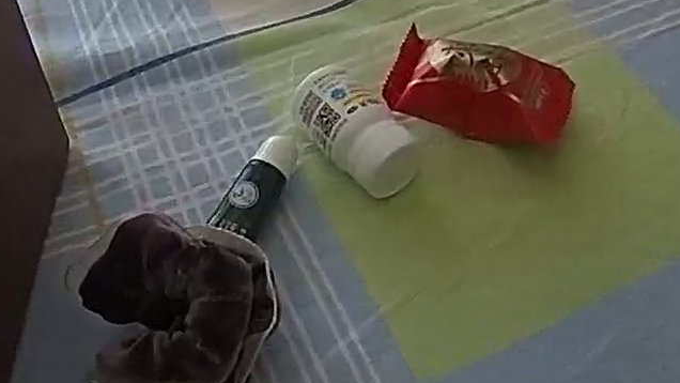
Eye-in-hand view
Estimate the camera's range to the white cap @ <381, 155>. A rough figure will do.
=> 27 centimetres
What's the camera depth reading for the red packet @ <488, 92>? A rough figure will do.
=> 28 centimetres
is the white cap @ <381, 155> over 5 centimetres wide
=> no
